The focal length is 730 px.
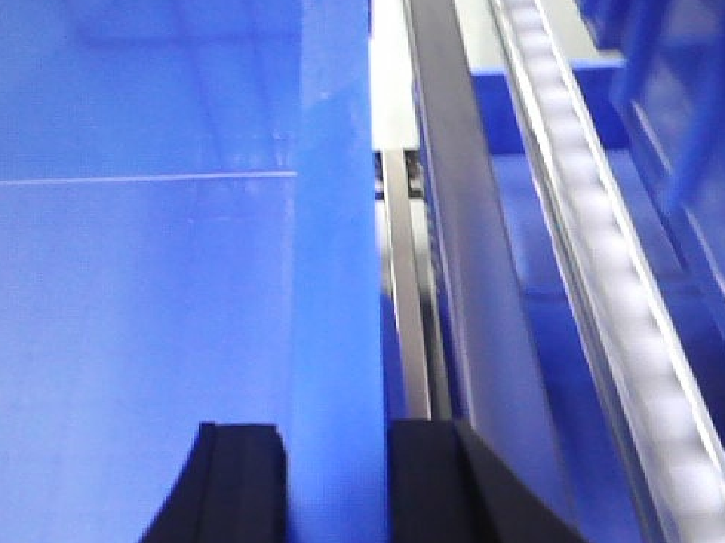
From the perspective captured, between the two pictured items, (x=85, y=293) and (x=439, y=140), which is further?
(x=439, y=140)

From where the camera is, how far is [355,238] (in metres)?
0.14

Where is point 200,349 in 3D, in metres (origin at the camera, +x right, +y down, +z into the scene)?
(-0.067, 0.032, 0.299)

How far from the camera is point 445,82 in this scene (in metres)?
0.42

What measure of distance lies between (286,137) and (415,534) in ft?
0.88

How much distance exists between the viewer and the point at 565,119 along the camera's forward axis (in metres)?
0.53

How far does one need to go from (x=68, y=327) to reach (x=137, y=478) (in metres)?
0.07

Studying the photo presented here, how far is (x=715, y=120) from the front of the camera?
0.39 meters

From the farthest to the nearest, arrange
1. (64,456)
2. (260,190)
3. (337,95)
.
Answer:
(260,190) → (64,456) → (337,95)

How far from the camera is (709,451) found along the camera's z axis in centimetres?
35.9

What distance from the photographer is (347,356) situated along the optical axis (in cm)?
11.9

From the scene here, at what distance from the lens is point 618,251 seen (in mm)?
449

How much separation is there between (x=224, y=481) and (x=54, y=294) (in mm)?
245

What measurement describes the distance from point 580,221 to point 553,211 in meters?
0.02

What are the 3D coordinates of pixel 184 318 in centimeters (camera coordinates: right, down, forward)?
(-7.5, 2.0, 30.6)

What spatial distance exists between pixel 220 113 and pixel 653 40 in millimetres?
299

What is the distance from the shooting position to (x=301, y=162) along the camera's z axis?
0.518 feet

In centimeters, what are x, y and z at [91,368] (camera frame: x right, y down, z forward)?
(-11.0, 4.0, 29.3)

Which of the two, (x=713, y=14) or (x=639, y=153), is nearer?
(x=713, y=14)

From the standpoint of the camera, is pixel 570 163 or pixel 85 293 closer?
pixel 85 293

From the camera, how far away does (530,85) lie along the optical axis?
0.56 meters

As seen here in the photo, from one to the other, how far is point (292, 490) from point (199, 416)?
0.657 feet

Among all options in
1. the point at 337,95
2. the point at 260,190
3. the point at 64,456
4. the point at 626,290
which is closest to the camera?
the point at 337,95
